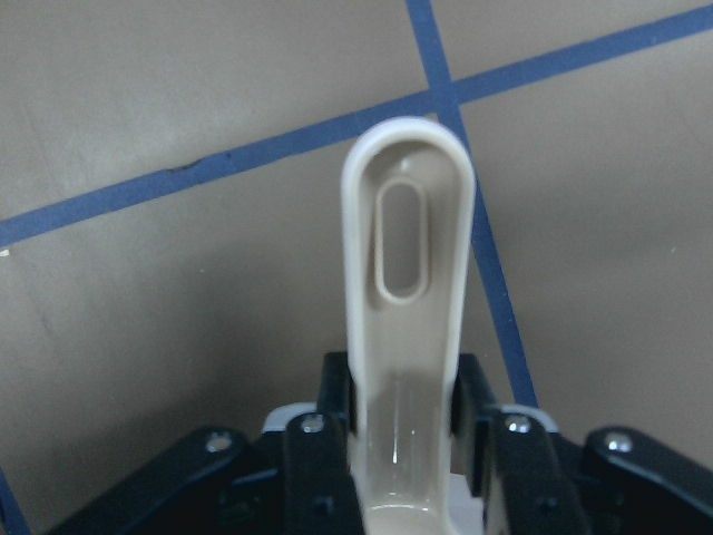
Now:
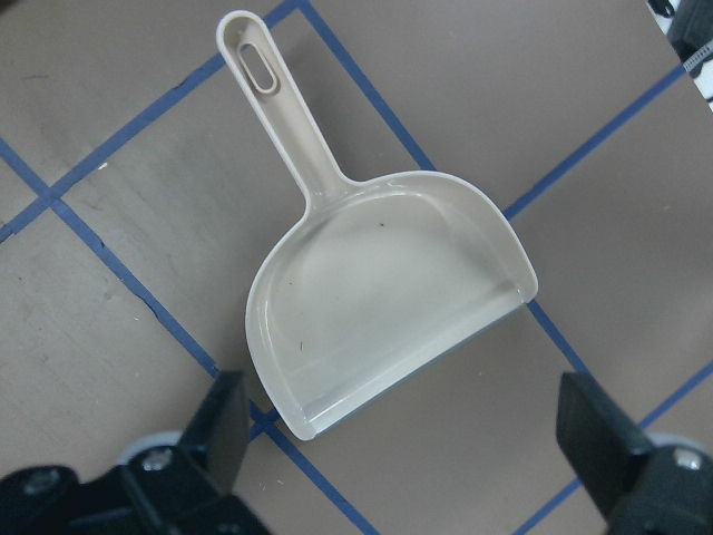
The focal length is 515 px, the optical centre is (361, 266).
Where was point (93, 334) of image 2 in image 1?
out of view
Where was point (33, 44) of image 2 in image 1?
out of view
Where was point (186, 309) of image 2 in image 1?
hidden
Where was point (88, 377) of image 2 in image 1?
out of view
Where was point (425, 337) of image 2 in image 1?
out of view
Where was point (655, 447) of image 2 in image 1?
on the gripper
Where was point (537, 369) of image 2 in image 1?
out of view
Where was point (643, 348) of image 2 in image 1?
out of view
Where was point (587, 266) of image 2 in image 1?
out of view
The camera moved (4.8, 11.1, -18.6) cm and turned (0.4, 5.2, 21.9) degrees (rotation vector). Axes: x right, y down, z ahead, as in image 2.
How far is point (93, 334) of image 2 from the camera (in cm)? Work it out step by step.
Same point in image 1: out of view, so can't triangulate
Depth ≈ 39.1 cm
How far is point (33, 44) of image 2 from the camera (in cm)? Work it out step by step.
Same point in image 1: out of view, so can't triangulate
Depth ≈ 37.4 cm
